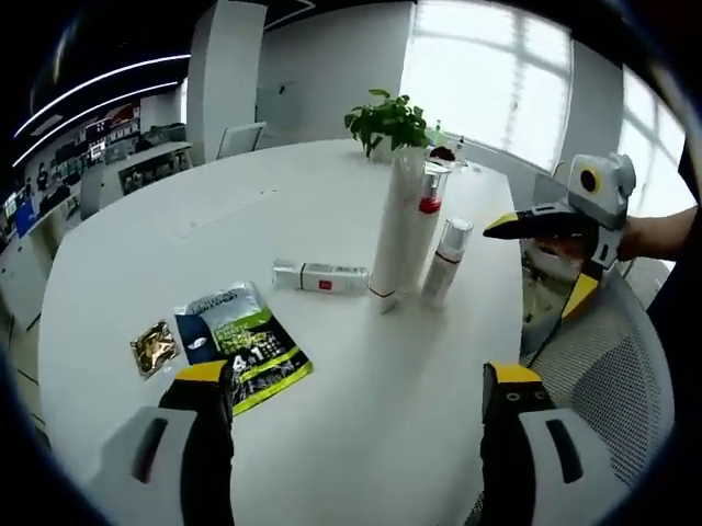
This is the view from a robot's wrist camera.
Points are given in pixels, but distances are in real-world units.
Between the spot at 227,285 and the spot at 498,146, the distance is 251 centimeters.
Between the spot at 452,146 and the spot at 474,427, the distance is 178 centimeters.
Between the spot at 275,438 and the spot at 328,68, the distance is 329 centimeters.
